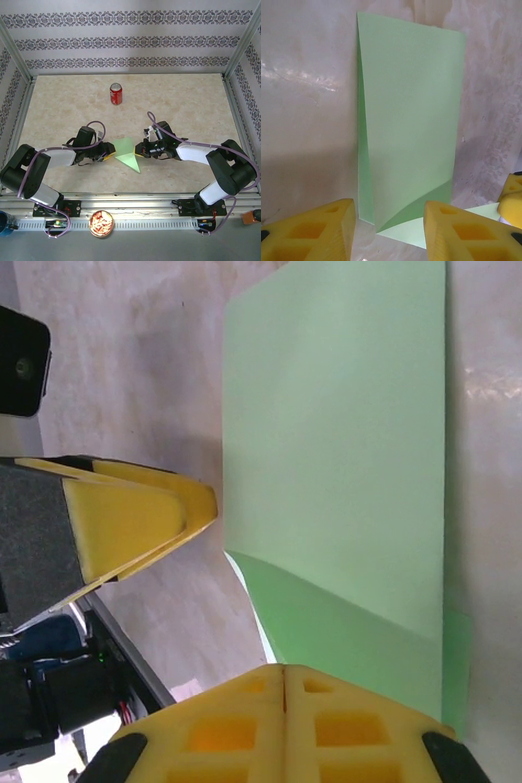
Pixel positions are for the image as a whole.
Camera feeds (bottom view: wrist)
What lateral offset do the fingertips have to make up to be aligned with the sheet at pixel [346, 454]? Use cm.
Right 2.0 centimeters

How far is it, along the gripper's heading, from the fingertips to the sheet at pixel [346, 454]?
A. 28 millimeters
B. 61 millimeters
B. 61 millimeters

